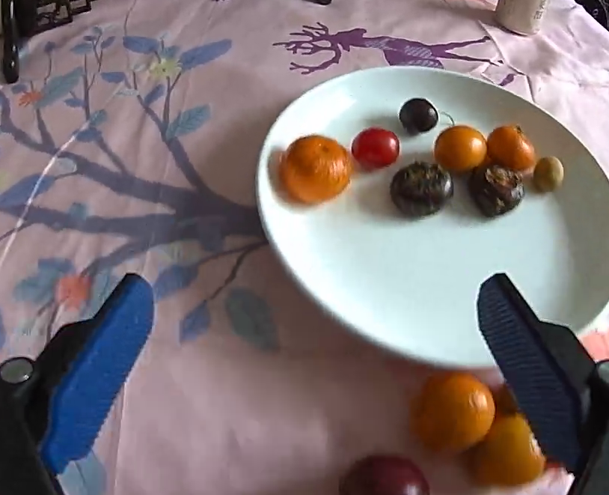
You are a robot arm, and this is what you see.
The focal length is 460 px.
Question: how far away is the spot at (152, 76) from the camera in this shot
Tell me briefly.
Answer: About 384 mm.

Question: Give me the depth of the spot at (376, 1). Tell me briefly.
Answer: Depth: 504 mm.

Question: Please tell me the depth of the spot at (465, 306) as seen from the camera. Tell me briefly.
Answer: I'd estimate 262 mm.

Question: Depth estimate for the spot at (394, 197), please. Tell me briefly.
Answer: The camera is 294 mm from the spot at (394, 197).

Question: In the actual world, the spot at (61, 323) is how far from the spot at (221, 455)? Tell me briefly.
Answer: Looks like 120 mm.

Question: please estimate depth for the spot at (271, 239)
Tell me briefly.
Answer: Looks like 247 mm.

